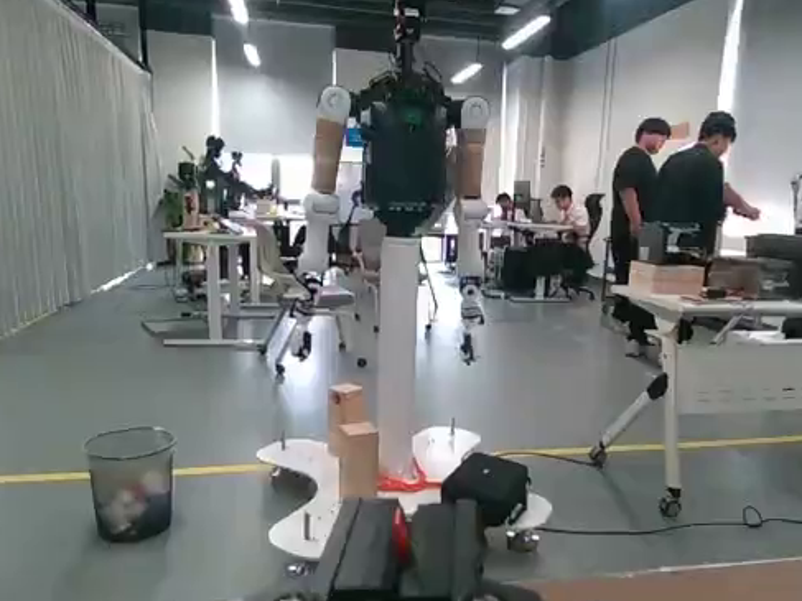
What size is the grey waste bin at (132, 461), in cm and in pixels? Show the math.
Actual size ≈ 34.1 cm
Edges: (127, 430), (145, 537)
Size in the image = √((145 - 127)² + (537 - 430)²) = 109 px
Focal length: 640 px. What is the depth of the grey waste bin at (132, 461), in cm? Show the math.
Distance = focal length × actual size / size in the image = 640 × 34.1 / 109 = 200.2 cm
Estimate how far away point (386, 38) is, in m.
7.011
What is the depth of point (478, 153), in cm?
197.4
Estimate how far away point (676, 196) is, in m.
3.996
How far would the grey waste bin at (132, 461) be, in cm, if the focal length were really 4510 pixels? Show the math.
Distance = focal length × actual size / size in the image = 4510 × 34.1 / 109 = 1410.9 cm
